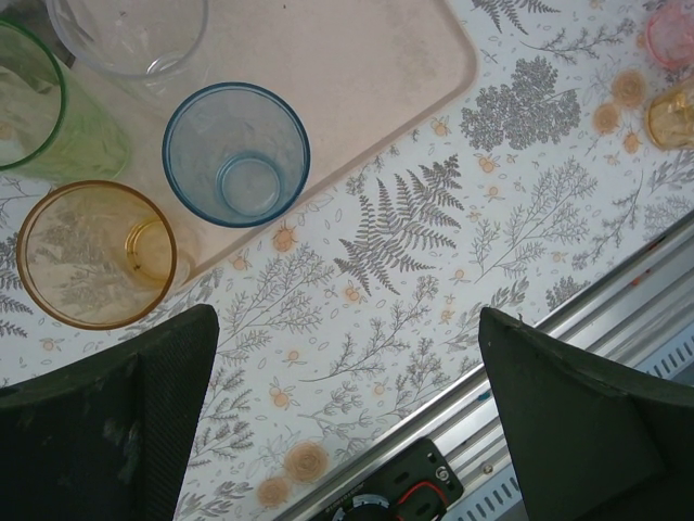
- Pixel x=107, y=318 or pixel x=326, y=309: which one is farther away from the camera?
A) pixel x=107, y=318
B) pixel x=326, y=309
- B
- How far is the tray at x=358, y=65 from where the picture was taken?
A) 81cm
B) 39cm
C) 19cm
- B
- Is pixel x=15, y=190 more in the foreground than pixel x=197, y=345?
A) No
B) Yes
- A
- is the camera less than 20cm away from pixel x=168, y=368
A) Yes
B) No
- A
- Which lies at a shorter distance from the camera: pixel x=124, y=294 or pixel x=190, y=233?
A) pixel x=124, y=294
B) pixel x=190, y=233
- A
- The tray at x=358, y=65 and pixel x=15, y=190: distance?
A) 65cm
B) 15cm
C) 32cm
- C
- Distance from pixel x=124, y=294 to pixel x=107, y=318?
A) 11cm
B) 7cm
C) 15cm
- B
